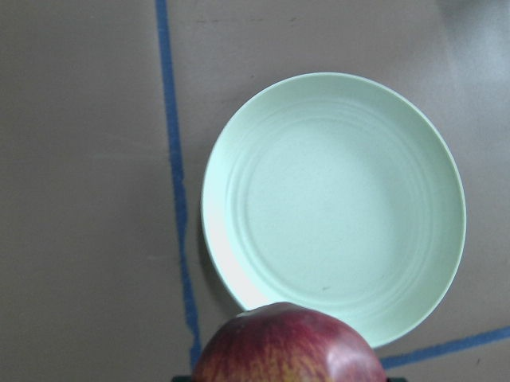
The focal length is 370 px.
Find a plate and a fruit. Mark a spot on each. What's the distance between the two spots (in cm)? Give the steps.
Plate: pixel (335, 206), depth ≈ 32.7 cm
Fruit: pixel (291, 346), depth ≈ 13.9 cm
Difference in the image plane ≈ 7.2 cm
Depth difference = 32.7 - 13.9 = 18.8 cm
Distance = sqrt(difference in the image plane^2 + depth difference^2) = sqrt(7.2^2 + 18.8^2) = 20.1 cm
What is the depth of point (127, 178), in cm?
30.8
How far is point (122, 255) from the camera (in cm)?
29.6
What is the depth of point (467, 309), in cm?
33.8
